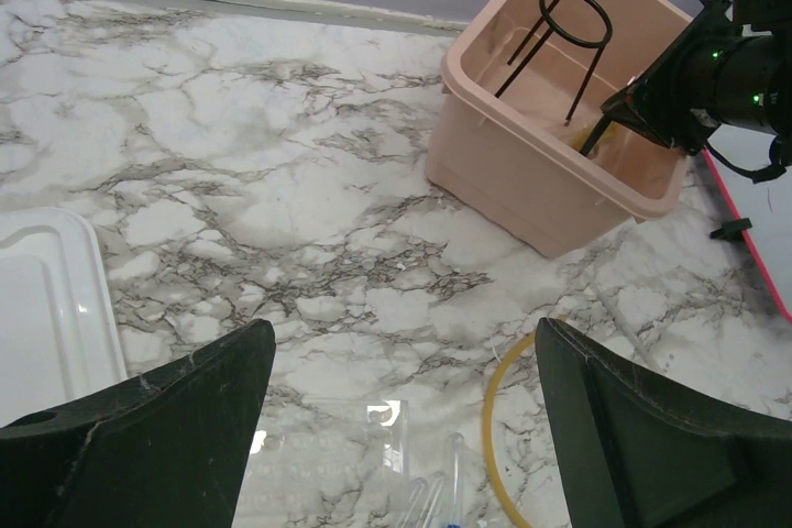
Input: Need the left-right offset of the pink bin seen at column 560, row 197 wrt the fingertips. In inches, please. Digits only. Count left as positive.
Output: -4.7
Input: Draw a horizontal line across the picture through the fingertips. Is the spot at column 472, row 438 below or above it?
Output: below
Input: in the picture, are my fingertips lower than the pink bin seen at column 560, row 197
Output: yes
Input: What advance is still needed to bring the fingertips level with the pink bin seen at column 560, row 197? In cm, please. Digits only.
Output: 22.1
